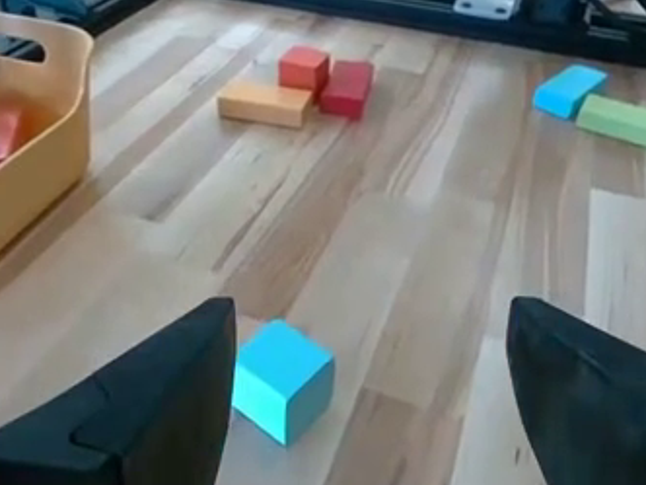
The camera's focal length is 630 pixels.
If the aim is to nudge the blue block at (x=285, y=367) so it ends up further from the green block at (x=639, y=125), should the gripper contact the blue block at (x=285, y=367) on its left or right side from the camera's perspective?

right

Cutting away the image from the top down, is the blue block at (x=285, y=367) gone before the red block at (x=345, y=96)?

no

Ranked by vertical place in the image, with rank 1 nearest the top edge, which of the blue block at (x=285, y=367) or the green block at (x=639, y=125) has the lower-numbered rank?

the green block

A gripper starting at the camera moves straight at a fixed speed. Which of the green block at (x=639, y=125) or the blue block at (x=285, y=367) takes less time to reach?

the blue block

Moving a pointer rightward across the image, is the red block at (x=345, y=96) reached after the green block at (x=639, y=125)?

no

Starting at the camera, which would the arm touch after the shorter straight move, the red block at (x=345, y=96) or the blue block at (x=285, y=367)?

the blue block

